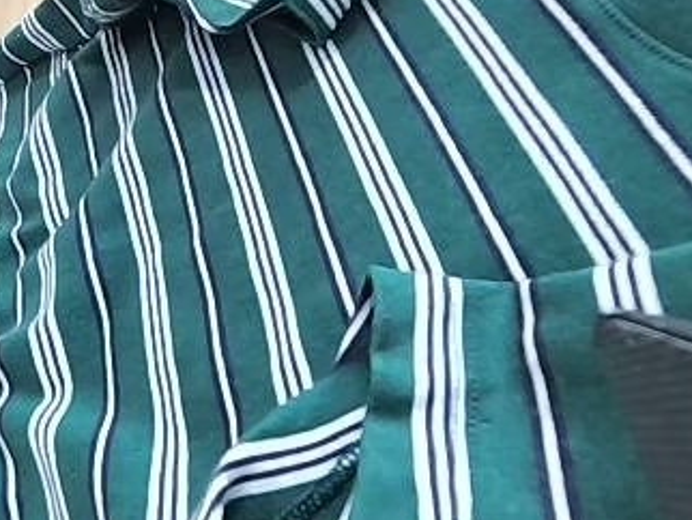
the spot at pixel (286, 473) distance from lens:
12.8 centimeters
depth to the spot at pixel (460, 181):
15.6 centimeters
the spot at pixel (465, 89) distance to camera:
16.7 centimeters
extra depth of the spot at pixel (278, 20) over the spot at pixel (396, 220):
5.2 centimeters
range to the spot at pixel (235, 44):
21.3 centimeters
viewer distance to the spot at pixel (514, 145):
15.4 centimeters
